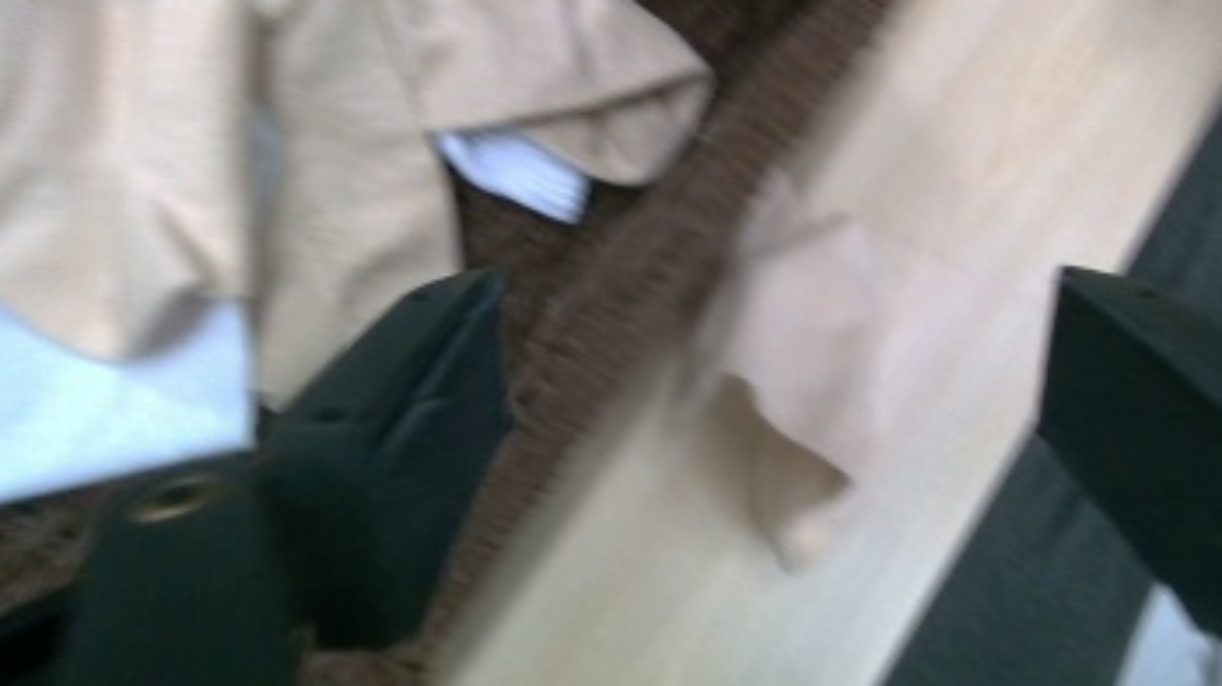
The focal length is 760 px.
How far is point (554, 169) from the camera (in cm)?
24.1
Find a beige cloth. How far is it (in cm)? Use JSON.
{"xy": [786, 337], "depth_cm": 27.1}
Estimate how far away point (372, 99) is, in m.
0.226
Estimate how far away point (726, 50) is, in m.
0.271
